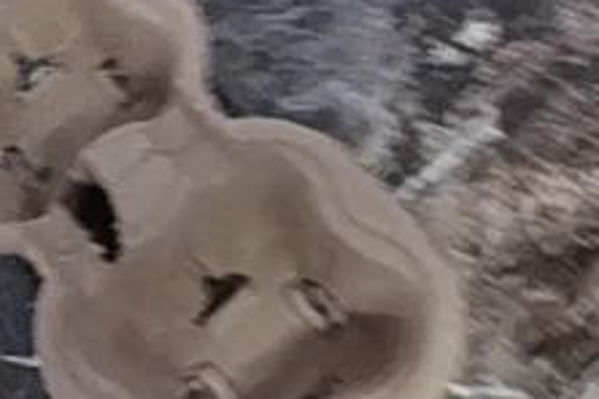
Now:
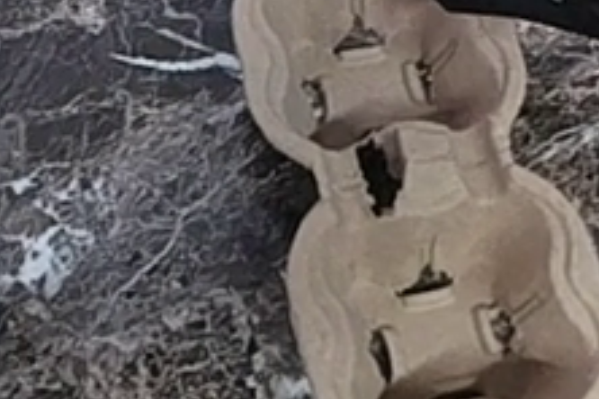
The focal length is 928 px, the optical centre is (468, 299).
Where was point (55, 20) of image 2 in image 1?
out of view
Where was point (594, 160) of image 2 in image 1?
out of view
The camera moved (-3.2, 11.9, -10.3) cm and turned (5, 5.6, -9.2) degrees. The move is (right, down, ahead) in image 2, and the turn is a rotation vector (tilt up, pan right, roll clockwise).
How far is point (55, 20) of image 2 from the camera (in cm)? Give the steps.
Match in image 1: out of view, so can't triangulate
Estimated depth ≈ 36.6 cm
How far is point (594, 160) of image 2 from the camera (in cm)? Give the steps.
Match in image 1: out of view, so can't triangulate
Estimated depth ≈ 38.2 cm
